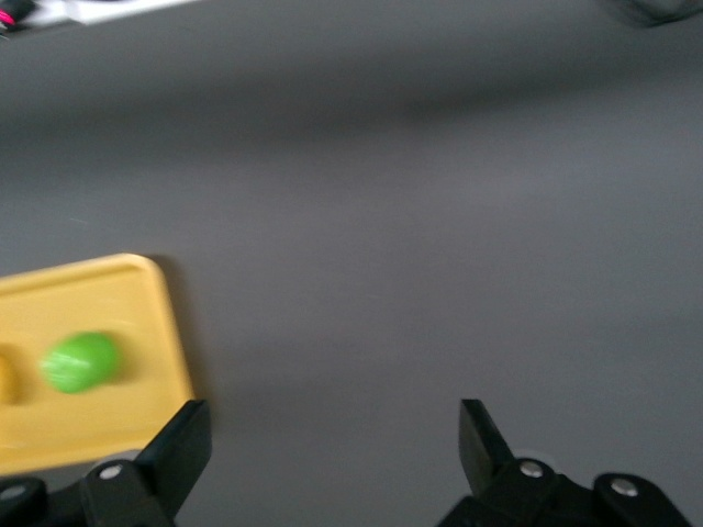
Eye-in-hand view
| real distance pixel [638, 51] to pixel [220, 247] (inches) | 22 |
| point-to-point distance pixel [655, 90]–pixel [592, 221] (inches) | 7 |
| real distance pixel [462, 299] to pixel [594, 124] (inches) | 11 |
| pixel [220, 247] camera depth (inches) | 22 |
| range to pixel [638, 51] (inches) | 20 |
